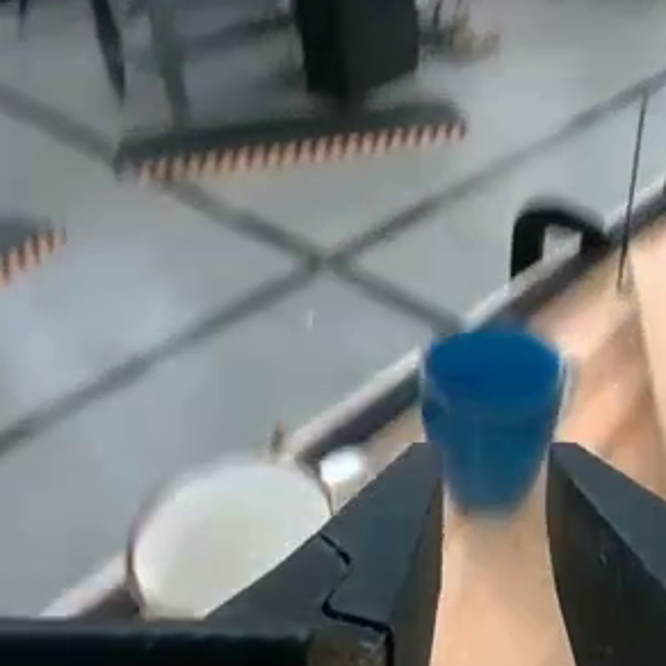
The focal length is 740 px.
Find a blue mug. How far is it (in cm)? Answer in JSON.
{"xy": [493, 372], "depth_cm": 47.0}
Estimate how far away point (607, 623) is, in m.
0.079
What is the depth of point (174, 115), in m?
3.449
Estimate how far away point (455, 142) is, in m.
3.126
